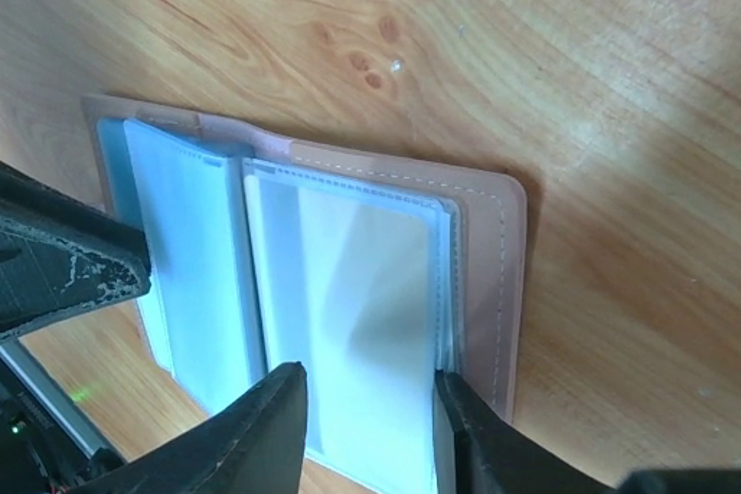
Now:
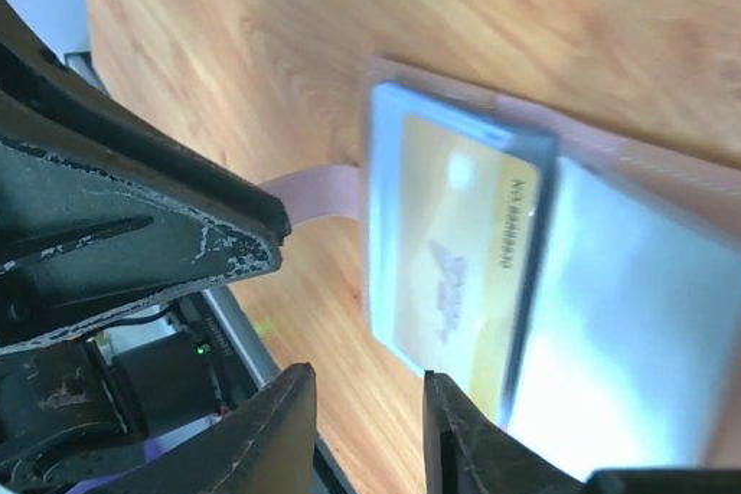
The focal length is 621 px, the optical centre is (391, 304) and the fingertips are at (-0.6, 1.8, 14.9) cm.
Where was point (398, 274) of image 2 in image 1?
[162, 304]
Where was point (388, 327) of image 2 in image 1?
[169, 358]
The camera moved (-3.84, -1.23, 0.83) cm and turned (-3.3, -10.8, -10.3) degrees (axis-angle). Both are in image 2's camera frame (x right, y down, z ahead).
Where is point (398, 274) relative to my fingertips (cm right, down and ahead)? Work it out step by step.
Match in image 1: (162, 304)
Lens distortion: small
Corrected for the turn = (162, 304) rotated by (3.3, 10.8, 10.3) degrees = (293, 240)
Parallax in x = 293 - 398 = -105 px
Pixels from centre = 293 - 391 = -98 px
Depth = (focal length * move right - pixels from centre * move ahead) / parallax = (621 * (-3.84) - (-98) * 0.83) / (-105) = (-2384.64 - (-81.34)) / (-105) = -2303.3 / (-105) = 21.9 cm
Right of the camera = (x - centre x) * depth / focal length = (398 - 391) * 21.9 / 621 = 0.2 cm
Down from the camera = (y - centre y) * depth / focal length = (274 - 304) * 21.9 / 621 = -1.1 cm
From the fingertips = (right, down, depth) - fingertips = (0.2, -1.1, 21.9) - (-0.6, 1.8, 14.9) = (0.8, -2.9, 7.0) cm
Between the fingers? no
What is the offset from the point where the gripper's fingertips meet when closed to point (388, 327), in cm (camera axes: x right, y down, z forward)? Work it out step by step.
Match in image 1: (169, 358)
Lens distortion: small
Corrected for the turn = (169, 358) rotated by (3.3, 10.8, 10.3) degrees = (291, 292)
Parallax in x = 291 - 388 = -97 px
Pixels from centre = 291 - 391 = -100 px
Depth = (focal length * move right - pixels from centre * move ahead) / parallax = (621 * (-3.84) - (-100) * 0.83) / (-97) = (-2384.64 - (-83)) / (-97) = -2301.64 / (-97) = 23.7 cm
Right of the camera = (x - centre x) * depth / focal length = (388 - 391) * 23.7 / 621 = -0.1 cm
Down from the camera = (y - centre y) * depth / focal length = (327 - 304) * 23.7 / 621 = 0.9 cm
From the fingertips = (right, down, depth) - fingertips = (-0.1, 0.9, 23.7) - (-0.6, 1.8, 14.9) = (0.5, -0.9, 8.8) cm
Between the fingers? no
